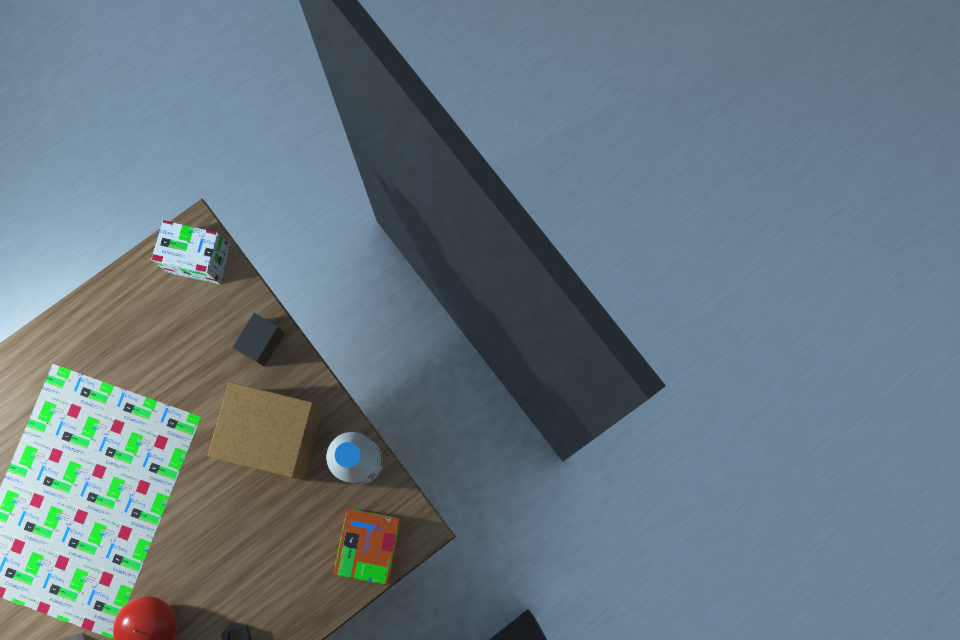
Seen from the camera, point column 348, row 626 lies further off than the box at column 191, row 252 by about 2 feet.
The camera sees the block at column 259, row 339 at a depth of 5 feet.
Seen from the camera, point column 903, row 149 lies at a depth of 7 feet.
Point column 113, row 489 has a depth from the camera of 5 feet.
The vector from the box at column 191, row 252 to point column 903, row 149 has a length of 5 feet.
